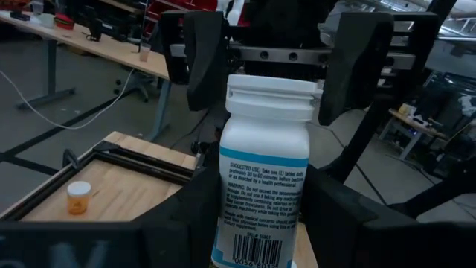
[request] After a horizontal flip (left swapped with right), which half of the image would the orange bottle at x=78, y=197 be in, right or left?
[reply] right
[request] Would it be wrong to deny that the orange bottle at x=78, y=197 is to the right of the white medicine bottle at x=265, y=179, from the camera's perspective?
[reply] no
